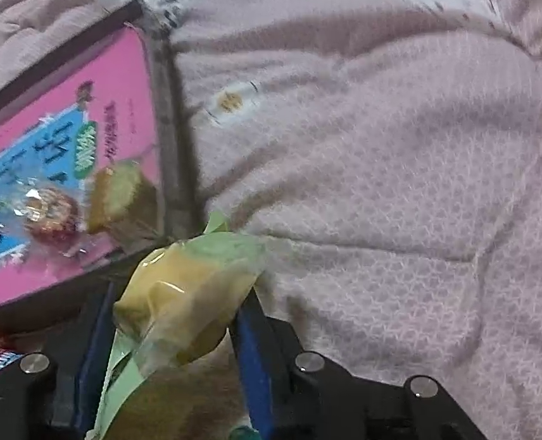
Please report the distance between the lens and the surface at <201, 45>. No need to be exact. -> 9 in
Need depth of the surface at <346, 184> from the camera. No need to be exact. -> 6 in
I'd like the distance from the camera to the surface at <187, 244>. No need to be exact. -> 4 in
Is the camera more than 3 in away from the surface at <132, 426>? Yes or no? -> yes
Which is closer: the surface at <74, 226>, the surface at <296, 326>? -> the surface at <296, 326>
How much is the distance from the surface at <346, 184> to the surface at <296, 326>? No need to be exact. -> 2 in
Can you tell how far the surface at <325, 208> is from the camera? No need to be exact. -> 6 in
